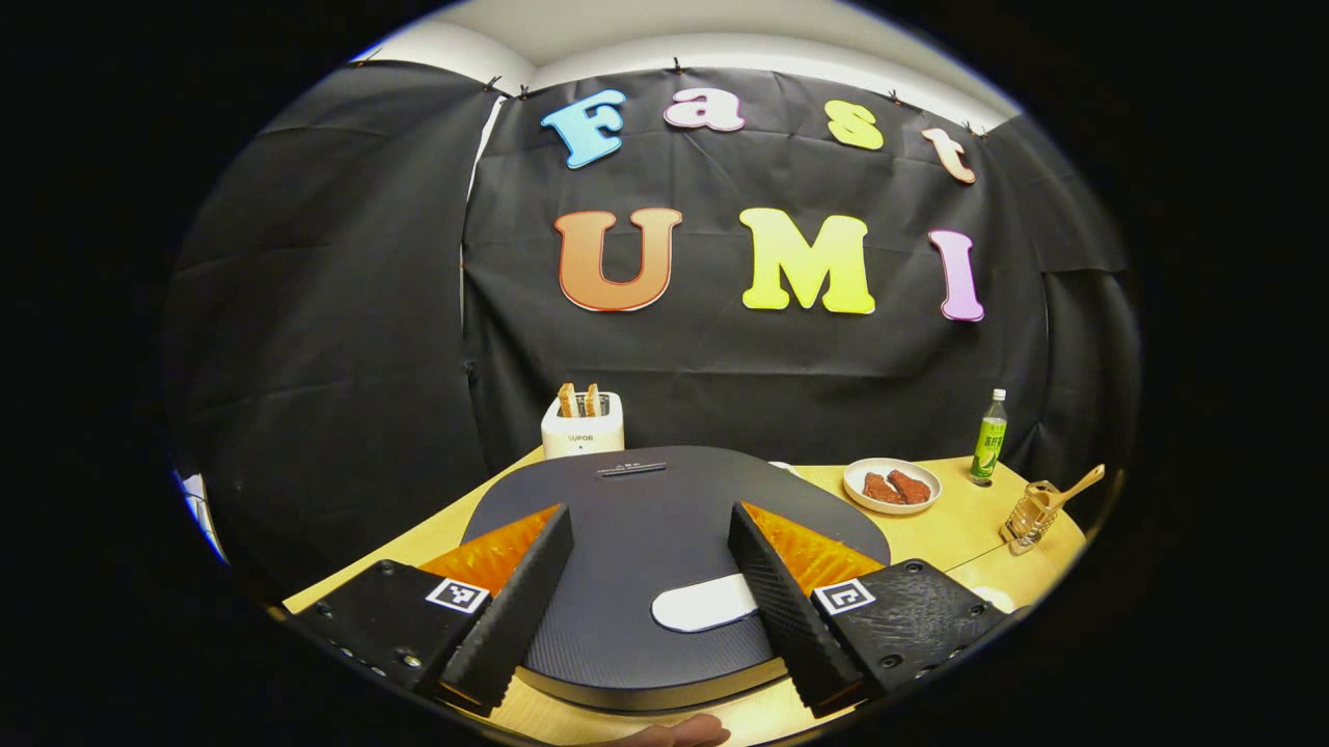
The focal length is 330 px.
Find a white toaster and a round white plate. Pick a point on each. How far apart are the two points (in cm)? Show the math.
White toaster: at (582, 430), depth ≈ 44.0 cm
Round white plate: at (890, 483), depth ≈ 47.1 cm
Offset across the image ≈ 54.6 cm
Depth offset = 47.1 - 44.0 = 3.1 cm
Total distance = sqrt(offset across the image^2 + depth offset^2) = sqrt(54.6^2 + 3.1^2) = 54.7 cm
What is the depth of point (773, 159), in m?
0.609
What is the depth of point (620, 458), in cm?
24.4
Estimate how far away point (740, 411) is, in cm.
72.8
